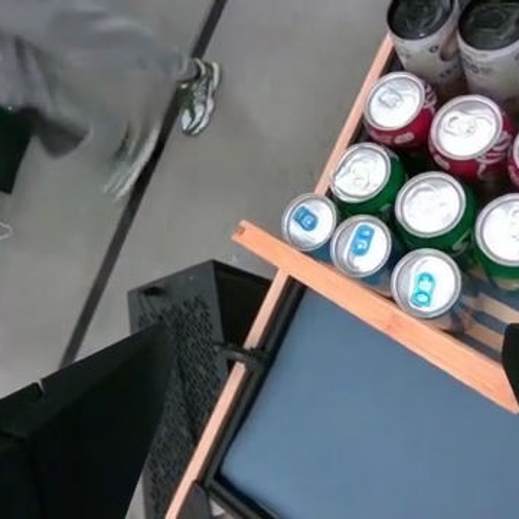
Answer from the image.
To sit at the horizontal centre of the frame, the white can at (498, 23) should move left.
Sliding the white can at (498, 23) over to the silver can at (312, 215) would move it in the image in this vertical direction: down.
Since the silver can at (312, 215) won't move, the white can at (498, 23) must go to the left in the image to meet it.
